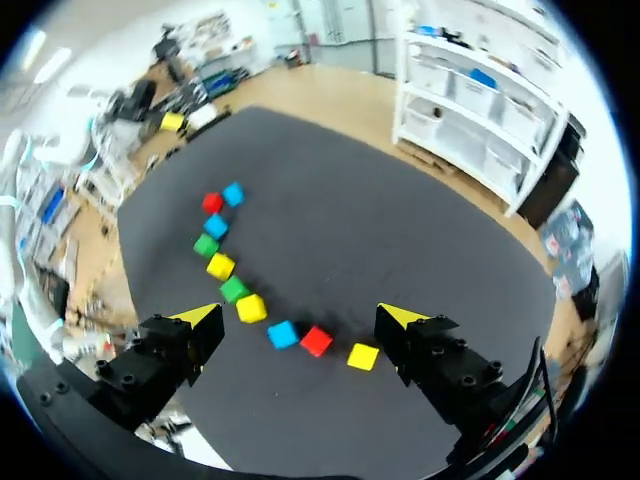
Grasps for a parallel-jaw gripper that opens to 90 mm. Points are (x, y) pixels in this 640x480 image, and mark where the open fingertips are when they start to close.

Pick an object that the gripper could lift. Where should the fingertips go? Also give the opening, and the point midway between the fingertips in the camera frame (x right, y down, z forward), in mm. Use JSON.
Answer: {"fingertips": [[240, 325], [268, 296]], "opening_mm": 66, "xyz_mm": [-81, 119, 303]}

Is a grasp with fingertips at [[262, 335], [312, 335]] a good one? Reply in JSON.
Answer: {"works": false, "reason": "blocked"}

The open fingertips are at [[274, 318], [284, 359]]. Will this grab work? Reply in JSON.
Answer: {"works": true}

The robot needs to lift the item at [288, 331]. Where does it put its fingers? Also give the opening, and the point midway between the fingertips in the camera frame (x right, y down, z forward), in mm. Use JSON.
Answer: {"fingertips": [[269, 343], [304, 328]], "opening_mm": 56, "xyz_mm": [-30, 147, 278]}

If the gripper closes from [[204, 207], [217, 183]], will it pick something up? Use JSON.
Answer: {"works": false, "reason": "slips"}

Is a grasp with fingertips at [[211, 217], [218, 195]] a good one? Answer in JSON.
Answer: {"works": true}

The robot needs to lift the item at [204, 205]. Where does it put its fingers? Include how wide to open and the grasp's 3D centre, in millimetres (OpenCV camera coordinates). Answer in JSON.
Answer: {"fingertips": [[211, 216], [223, 196]], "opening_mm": 56, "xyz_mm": [-196, -60, 432]}

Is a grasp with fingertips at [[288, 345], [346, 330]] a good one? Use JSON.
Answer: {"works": false, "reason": "blocked"}

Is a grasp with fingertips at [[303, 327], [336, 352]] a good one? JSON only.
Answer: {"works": true}

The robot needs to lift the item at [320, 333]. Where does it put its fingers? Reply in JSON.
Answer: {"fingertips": [[300, 327], [335, 356]]}

